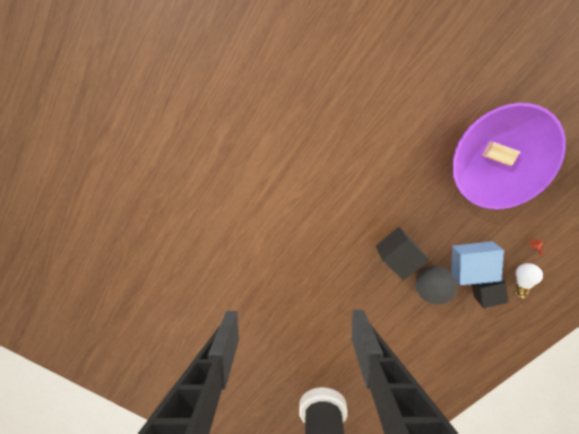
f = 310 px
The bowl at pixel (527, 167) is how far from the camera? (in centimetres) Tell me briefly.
Estimated at 40.9 cm.
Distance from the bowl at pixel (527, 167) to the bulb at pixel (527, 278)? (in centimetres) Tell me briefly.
Just about 16.2 cm.
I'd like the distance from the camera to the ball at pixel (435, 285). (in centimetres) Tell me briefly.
I'd estimate 43.3 cm.
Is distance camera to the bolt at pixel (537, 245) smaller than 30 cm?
nope
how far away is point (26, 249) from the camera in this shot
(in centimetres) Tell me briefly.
Somewhere near 51.0 cm.
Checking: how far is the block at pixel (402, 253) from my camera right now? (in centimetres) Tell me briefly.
That's 42.4 cm.
